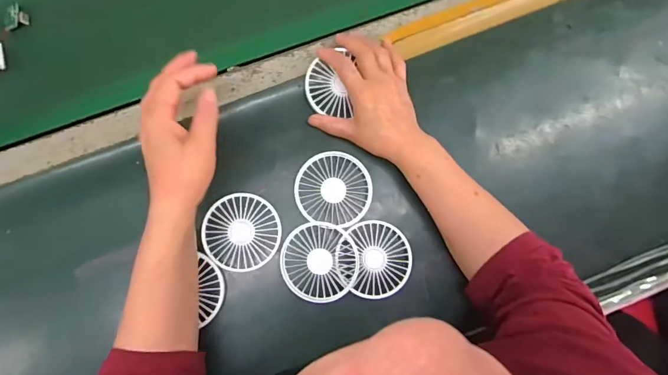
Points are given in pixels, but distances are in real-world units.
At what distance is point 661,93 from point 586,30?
12.5 centimetres

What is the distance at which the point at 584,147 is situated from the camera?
1.719ft

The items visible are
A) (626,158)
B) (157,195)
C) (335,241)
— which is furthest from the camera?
(626,158)

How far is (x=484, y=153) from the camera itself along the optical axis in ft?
1.752

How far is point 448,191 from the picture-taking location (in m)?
0.442

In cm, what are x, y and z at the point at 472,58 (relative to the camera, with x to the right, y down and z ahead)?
(17.4, -16.1, 51.1)

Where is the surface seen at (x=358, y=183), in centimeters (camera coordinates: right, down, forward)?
(2.9, -0.5, 48.4)

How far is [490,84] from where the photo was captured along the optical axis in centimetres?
51.7

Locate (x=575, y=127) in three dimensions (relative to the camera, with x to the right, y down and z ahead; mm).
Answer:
(308, -77, 522)

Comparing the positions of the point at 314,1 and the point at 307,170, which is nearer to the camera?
the point at 307,170

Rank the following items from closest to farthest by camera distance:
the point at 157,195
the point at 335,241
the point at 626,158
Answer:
the point at 157,195 < the point at 335,241 < the point at 626,158

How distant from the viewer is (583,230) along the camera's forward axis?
19.61 inches

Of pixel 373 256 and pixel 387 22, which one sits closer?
pixel 373 256

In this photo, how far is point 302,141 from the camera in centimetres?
48.4

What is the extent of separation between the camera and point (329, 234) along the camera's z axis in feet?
1.524

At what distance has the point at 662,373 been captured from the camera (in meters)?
0.700

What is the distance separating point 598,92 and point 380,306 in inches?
15.43

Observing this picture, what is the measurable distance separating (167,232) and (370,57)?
0.955 feet

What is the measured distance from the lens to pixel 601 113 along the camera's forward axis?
523 mm

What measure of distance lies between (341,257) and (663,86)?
1.561ft

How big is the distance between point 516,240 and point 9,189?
55.6 centimetres

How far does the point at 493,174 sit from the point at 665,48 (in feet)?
0.950

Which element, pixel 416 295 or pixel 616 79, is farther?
pixel 616 79
